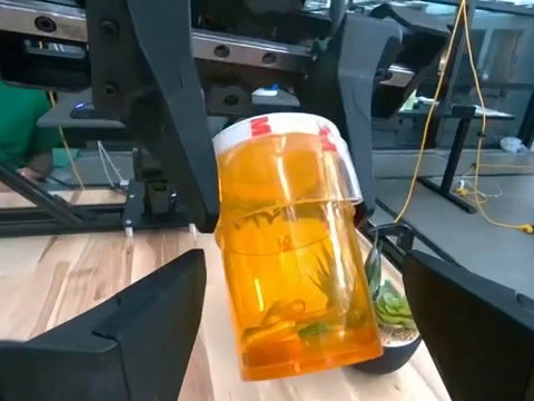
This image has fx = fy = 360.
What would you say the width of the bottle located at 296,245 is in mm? 38 mm.
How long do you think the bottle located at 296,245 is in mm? 67 mm.
